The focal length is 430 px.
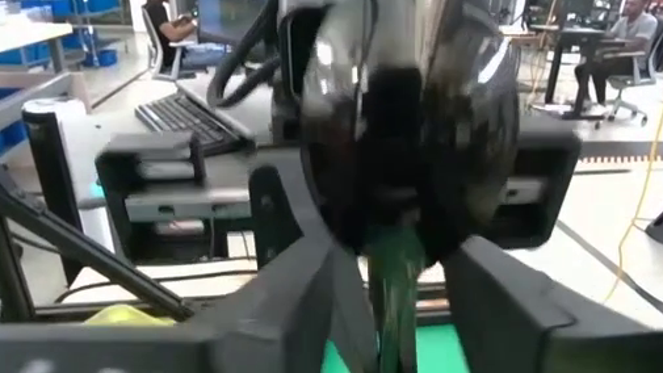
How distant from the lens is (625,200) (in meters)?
2.933

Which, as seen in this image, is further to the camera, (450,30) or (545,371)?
(450,30)

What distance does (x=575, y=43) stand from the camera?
4186 mm

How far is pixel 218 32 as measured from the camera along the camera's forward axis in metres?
1.370

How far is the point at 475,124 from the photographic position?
0.085 meters

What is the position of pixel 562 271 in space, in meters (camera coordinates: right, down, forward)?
(1.198, 0.438, 2.168)

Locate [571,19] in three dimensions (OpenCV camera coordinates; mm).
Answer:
(2557, -1780, 4337)

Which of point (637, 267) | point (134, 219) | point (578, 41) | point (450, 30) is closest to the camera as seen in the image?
point (450, 30)

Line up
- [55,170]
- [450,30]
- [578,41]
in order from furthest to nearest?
[578,41]
[55,170]
[450,30]

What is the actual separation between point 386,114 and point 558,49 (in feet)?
16.442

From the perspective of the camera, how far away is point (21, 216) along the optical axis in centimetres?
46.5

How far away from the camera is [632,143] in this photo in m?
3.689

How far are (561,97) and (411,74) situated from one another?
5.086 meters

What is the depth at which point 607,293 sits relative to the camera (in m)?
2.011

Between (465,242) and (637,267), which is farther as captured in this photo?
(637,267)

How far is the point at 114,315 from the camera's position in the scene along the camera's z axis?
51.8 centimetres

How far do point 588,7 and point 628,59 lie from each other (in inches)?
28.74

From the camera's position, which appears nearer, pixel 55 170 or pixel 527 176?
pixel 527 176

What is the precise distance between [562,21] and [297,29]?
515.4 centimetres

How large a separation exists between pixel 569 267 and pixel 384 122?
2493 millimetres

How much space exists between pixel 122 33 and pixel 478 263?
5679 mm

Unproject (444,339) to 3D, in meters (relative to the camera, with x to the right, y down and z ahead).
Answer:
(0.154, 0.207, 0.577)

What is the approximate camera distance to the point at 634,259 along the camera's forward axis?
2.269 metres
